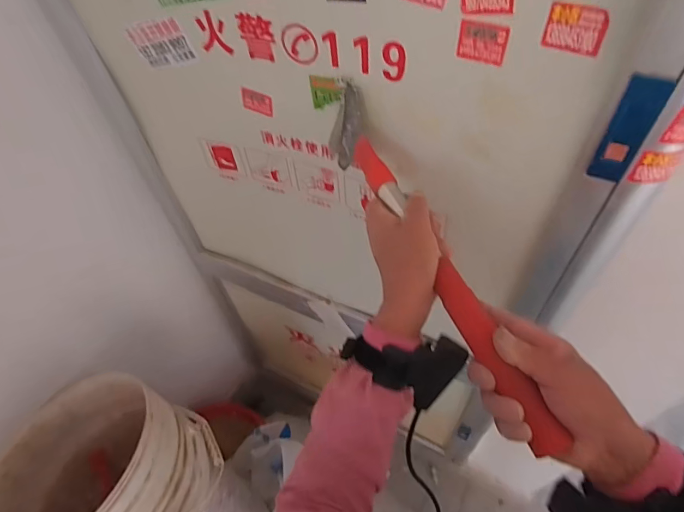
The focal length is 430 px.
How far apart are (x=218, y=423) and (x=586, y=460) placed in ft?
3.398

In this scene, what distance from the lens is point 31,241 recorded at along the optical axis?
1.024m

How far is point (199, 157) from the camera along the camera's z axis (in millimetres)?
653

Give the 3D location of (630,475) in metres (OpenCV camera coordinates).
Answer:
(0.206, 0.157, 0.309)

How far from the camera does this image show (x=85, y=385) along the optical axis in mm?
780

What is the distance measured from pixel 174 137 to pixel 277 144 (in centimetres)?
17.0

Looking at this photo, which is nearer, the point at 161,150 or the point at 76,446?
the point at 161,150

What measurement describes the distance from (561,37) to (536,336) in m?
0.228

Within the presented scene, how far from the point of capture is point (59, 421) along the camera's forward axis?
0.752 m

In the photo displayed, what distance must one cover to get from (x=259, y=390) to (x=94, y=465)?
750 mm

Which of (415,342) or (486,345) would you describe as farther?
(415,342)

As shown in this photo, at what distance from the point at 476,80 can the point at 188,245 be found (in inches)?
25.85

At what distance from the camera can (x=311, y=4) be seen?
396 millimetres

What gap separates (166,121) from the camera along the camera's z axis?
593mm

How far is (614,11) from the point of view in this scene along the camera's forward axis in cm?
28.7

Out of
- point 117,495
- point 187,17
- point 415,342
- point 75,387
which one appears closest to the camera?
point 415,342

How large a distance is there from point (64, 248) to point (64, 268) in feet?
0.171

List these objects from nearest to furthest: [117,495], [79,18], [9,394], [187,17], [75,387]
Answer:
[187,17] → [79,18] → [117,495] → [75,387] → [9,394]

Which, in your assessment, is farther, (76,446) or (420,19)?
(76,446)

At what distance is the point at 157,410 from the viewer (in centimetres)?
68.2

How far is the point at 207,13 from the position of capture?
1.476ft

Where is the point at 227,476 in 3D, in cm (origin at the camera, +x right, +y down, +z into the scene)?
(-21.0, 40.6, 79.6)

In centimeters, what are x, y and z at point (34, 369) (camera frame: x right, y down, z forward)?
(-76.5, 28.1, 107.7)
